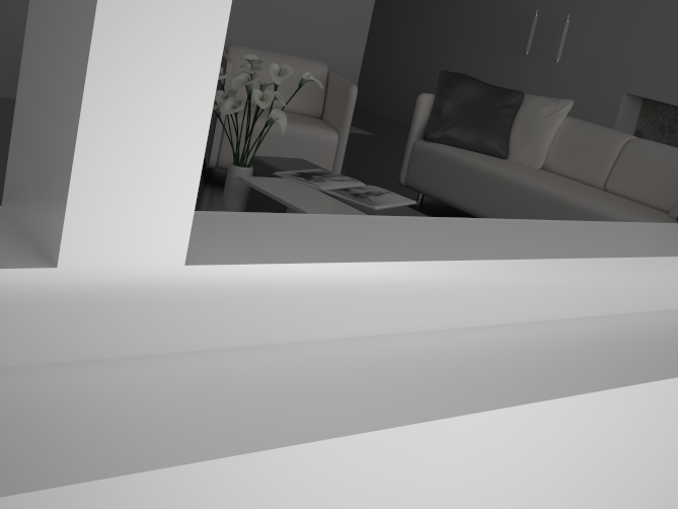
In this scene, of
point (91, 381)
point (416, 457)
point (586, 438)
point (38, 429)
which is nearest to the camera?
point (38, 429)

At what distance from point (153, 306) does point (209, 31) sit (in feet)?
0.57

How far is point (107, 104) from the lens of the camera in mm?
505

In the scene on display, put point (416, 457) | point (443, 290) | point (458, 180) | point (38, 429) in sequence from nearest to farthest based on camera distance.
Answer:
point (38, 429)
point (443, 290)
point (416, 457)
point (458, 180)

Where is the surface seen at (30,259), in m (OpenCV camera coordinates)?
(-0.18, 0.00, 0.53)

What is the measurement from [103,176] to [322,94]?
5.13 meters

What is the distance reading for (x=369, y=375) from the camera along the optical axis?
62 cm

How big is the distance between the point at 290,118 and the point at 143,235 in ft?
15.5

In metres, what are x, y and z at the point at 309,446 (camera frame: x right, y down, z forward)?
(-0.04, 0.24, 1.14)

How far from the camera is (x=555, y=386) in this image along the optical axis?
66 centimetres

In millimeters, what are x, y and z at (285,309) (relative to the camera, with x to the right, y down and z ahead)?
(-37, 38, 630)

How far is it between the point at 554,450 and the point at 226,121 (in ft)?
12.2

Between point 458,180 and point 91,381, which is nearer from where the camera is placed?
point 91,381

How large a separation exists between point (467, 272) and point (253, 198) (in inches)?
139

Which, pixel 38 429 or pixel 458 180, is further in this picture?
pixel 458 180

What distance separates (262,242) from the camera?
2.14 feet

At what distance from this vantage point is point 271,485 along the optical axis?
1.13 metres

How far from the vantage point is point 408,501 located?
4.26 ft

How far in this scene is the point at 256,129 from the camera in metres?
4.95

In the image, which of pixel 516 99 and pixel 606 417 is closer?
pixel 606 417

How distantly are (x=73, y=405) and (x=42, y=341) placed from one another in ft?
0.18

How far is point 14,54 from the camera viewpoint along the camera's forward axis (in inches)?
236

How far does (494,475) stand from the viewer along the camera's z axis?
140 cm
